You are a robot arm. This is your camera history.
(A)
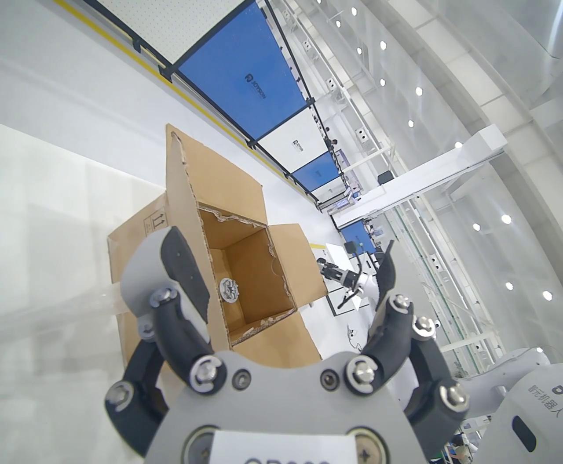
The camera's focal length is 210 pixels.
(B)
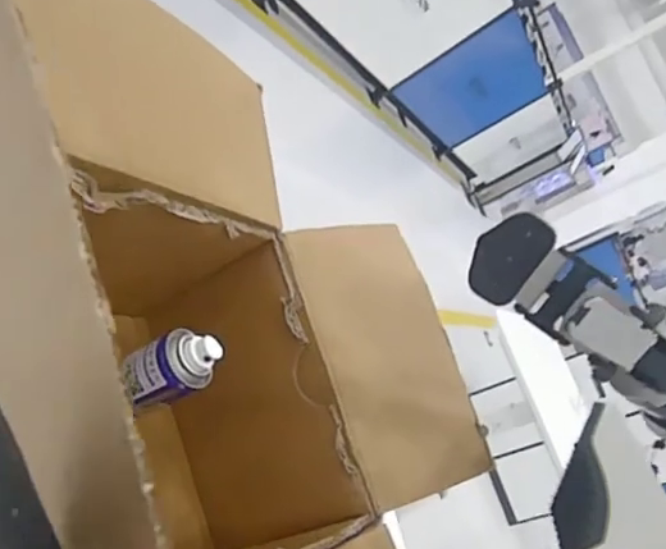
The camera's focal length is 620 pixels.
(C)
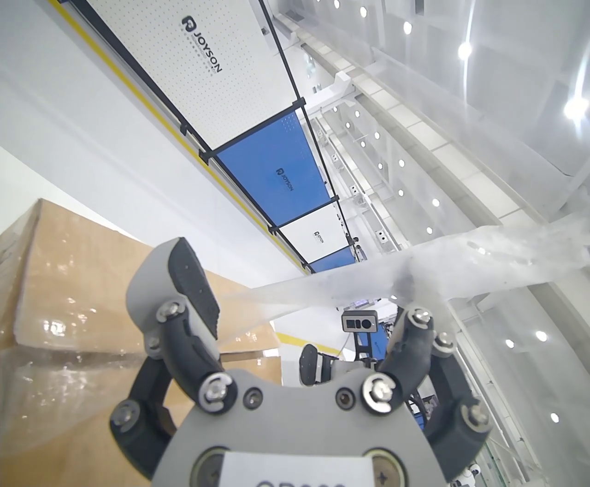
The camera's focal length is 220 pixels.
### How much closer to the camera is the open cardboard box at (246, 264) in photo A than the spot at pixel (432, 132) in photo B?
3.85 m

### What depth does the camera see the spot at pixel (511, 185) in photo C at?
4.13 m

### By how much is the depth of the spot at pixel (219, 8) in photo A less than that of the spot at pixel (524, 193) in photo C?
2.43 m

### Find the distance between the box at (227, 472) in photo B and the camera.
0.49 m

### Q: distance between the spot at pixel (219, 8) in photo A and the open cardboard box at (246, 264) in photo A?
2.11 m

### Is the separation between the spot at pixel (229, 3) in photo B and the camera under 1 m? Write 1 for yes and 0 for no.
0

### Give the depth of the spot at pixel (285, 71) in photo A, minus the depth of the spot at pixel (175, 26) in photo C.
0.79 m

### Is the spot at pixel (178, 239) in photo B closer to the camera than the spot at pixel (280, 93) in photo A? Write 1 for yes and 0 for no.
1

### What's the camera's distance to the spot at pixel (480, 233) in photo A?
5.15 m

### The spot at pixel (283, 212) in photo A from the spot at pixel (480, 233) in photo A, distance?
5.45 m

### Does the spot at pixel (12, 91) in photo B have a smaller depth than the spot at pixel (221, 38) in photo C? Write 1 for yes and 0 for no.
1

